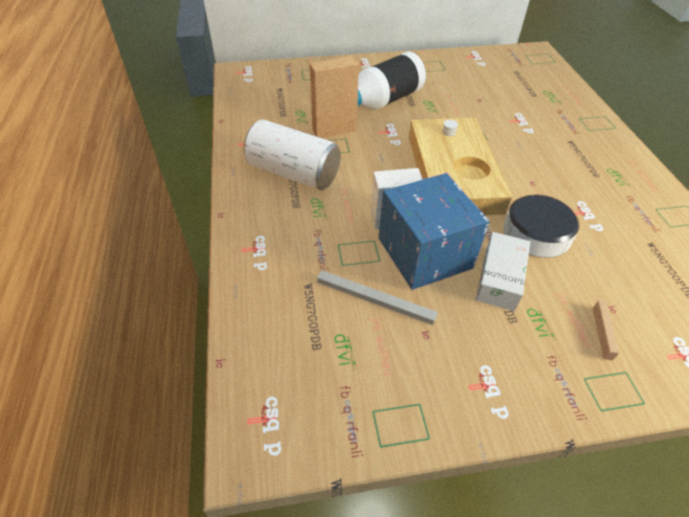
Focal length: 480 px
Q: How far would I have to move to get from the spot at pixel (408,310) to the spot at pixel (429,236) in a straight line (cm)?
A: 8.6
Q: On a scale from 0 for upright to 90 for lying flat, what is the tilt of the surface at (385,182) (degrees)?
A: 89
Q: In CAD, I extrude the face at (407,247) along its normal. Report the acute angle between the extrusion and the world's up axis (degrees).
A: 90
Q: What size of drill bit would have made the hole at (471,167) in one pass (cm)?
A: 5.1
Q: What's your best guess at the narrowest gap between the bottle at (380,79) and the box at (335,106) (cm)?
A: 0.9
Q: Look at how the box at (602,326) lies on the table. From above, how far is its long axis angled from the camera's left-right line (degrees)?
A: 81
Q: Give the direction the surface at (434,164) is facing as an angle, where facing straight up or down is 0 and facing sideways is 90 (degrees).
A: 0
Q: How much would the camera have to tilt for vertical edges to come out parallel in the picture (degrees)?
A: 49
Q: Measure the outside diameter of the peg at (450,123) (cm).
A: 2.0
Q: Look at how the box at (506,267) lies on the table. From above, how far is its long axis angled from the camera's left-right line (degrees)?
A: 71
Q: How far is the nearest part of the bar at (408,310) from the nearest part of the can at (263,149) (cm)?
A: 13.4
